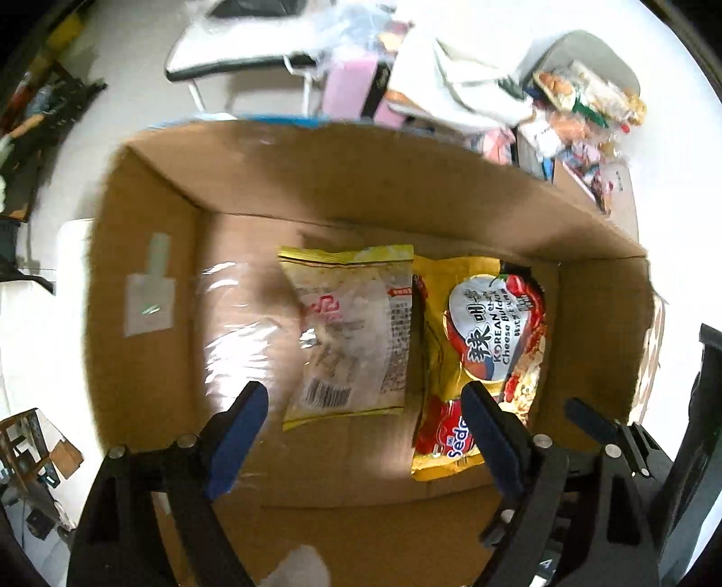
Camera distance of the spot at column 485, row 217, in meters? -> Roughly 0.141 m.
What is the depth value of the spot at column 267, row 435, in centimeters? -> Roughly 18.1 cm.
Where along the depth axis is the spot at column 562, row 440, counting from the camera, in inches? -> Roughly 7.7 in.
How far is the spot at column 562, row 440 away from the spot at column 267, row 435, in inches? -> Roughly 10.6 in.
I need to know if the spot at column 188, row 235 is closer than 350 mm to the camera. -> Yes.
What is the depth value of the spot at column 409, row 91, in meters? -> Roughly 0.447 m.
